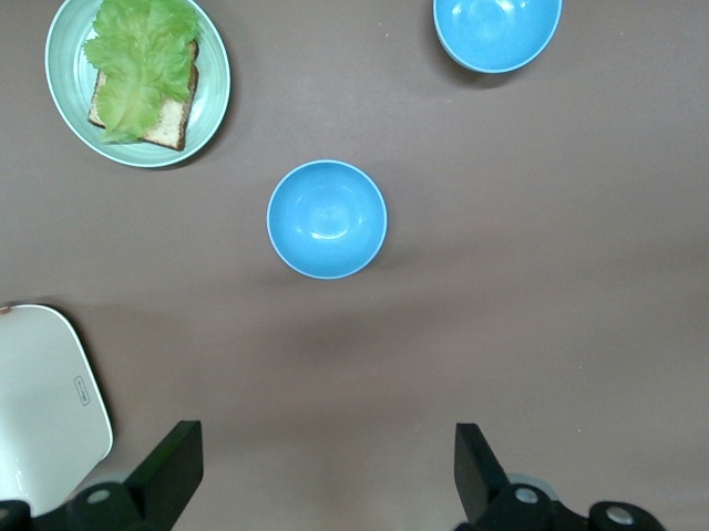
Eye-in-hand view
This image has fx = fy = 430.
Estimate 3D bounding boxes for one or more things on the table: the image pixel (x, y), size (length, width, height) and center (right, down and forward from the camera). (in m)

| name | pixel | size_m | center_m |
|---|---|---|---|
| blue bowl | [326, 219] | [0.131, 0.131, 0.048] | [-0.031, -0.055, 0.511] |

